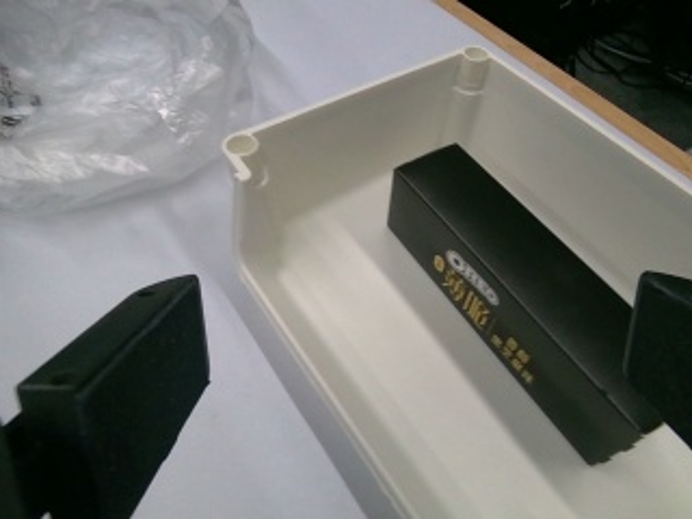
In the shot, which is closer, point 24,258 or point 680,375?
point 680,375

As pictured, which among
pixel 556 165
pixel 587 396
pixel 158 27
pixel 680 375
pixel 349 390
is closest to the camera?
pixel 680 375

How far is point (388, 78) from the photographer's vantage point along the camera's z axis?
29.1 cm

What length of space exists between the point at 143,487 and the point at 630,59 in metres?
2.076

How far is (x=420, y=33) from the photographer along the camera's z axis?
0.476 metres

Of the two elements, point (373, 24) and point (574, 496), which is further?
point (373, 24)

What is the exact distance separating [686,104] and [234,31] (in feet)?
5.714

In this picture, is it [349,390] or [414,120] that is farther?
[414,120]

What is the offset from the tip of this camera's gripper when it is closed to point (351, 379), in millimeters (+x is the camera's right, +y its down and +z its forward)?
(-12, 60, 148)

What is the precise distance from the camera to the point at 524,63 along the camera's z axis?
0.471 m

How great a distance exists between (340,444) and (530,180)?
217 millimetres

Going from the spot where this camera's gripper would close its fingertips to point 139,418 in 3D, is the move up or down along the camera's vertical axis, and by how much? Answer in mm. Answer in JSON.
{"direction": "down", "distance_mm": 17}

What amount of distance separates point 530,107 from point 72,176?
0.285 meters

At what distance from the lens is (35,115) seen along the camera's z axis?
1.234 feet

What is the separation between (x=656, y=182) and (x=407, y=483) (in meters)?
0.210

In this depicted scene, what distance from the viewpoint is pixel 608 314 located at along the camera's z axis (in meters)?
0.222

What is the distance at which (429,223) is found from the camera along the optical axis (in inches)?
10.69

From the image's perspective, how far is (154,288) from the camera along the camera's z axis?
3.45 inches

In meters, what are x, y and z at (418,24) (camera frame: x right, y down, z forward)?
(0.076, -0.245, 0.486)

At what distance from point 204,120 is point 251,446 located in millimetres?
202

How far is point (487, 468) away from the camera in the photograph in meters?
0.235

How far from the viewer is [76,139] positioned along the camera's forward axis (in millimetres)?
279

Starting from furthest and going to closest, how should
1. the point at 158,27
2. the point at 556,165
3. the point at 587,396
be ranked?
1. the point at 158,27
2. the point at 556,165
3. the point at 587,396

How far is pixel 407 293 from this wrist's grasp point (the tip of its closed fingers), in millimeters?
184

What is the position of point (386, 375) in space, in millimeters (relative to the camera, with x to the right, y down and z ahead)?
(23, 65, 262)

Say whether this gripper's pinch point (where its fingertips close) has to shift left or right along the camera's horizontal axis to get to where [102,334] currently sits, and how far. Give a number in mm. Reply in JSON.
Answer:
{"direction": "left", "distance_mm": 52}

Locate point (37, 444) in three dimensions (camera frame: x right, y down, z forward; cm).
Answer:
(-3.8, 2.3, 6.0)
